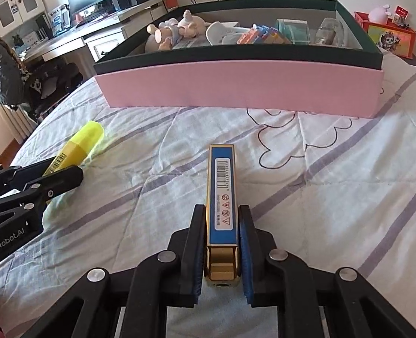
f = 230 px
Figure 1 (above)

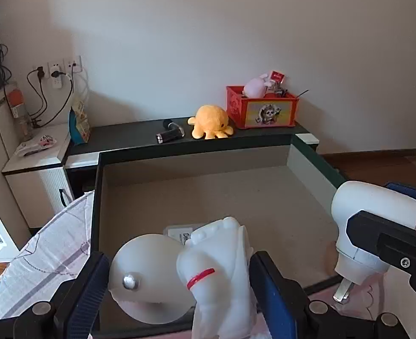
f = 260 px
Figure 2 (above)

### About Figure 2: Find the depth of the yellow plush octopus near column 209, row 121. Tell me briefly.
Somewhere near 112.5cm.

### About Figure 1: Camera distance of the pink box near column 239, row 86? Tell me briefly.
Around 18.1cm.

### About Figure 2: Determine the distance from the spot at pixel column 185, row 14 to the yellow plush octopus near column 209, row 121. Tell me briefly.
55.8cm

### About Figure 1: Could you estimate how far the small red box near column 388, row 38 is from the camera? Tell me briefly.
Looks like 73.8cm.

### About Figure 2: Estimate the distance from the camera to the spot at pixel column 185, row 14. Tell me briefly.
Looks like 111.3cm.

